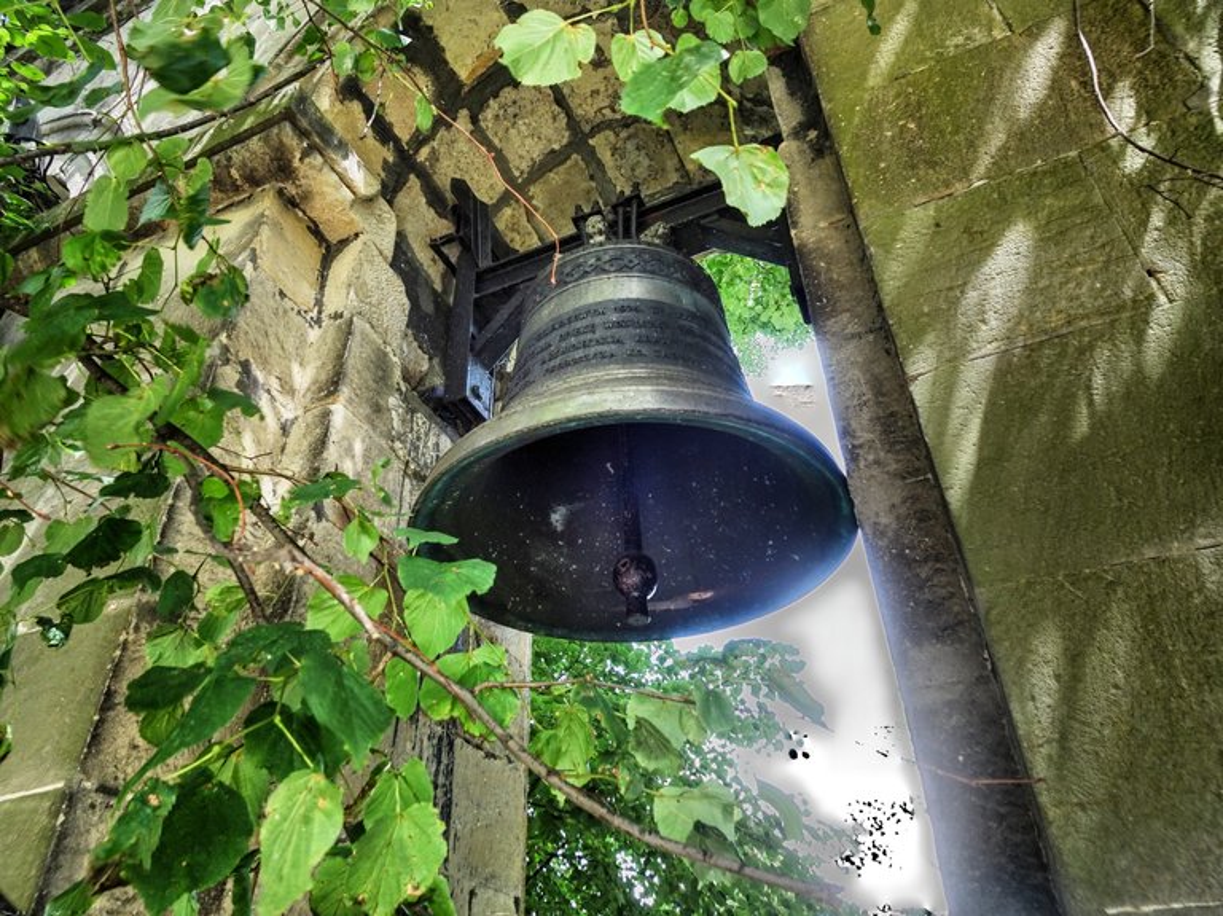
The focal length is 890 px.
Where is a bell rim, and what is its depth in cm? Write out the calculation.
Position in the image: (602, 414)
Endpoints: (440, 459), (809, 430)
Size in the image = √((809 − 440)² + (459 − 430)²) = 370 px
Actual size ≈ 43.7 cm
Distance from the camera = focal length × actual size ÷ size in the image = 890 × 43.7 ÷ 370 = 105.1 cm
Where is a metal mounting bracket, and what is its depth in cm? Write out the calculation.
Position in the image: (515, 271)
Endpoints: (448, 325), (782, 214)
Size in the image = √((782 − 448)² + (325 − 214)²) = 352 px
Actual size ≈ 66.9 cm
Distance from the camera = focal length × actual size ÷ size in the image = 890 × 66.9 ÷ 352 = 169.2 cm
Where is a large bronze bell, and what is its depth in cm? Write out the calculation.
Position in the image: (636, 465)
Endpoints: (524, 300), (747, 618)
Size in the image = √((747 − 524)² + (618 − 300)²) = 388 px
Actual size ≈ 56.9 cm
Distance from the camera = focal length × actual size ÷ size in the image = 890 × 56.9 ÷ 388 = 130.5 cm
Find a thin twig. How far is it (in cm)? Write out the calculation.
Position in the image: (548, 771)
Endpoints: (281, 561), (830, 905)
Size in the image = √((830 − 281)² + (905 − 561)²) = 648 px
Actual size ≈ 47.9 cm
Distance from the camera = focal length × actual size ÷ size in the image = 890 × 47.9 ÷ 648 = 65.8 cm
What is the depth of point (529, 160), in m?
1.880
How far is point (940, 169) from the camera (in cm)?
101.7
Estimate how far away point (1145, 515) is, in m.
0.750
